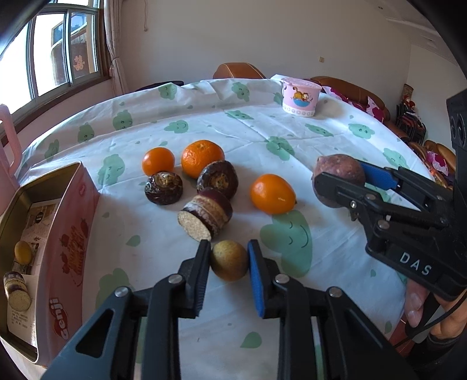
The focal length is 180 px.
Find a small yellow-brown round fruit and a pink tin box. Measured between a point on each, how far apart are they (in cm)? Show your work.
Small yellow-brown round fruit: pixel (229, 257), depth: about 10.2 cm
Pink tin box: pixel (75, 205), depth: about 11.8 cm
Difference in the image plane: about 14.3 cm
Depth difference = 11.8 - 10.2 = 1.6 cm
Straight-line distance = sqrt(difference in the image plane^2 + depth difference^2) = sqrt(14.3^2 + 1.6^2) = 14.4 cm
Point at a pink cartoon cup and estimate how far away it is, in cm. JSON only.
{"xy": [300, 94], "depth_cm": 32.9}
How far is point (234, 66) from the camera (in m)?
1.141
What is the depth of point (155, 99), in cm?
32.2
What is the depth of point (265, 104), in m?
0.400
